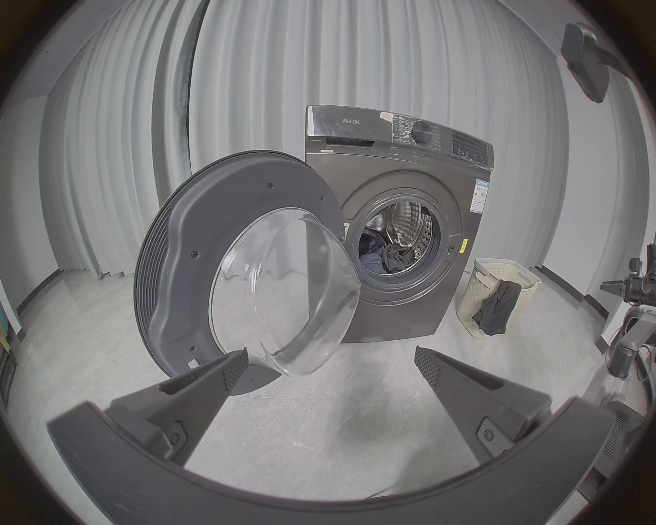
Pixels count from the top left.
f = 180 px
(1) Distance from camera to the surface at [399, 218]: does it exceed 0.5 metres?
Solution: Yep
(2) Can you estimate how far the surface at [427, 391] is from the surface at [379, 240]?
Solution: 0.688 metres
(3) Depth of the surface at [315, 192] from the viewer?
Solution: 0.316 metres
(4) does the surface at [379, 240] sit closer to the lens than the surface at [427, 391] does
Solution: Nope
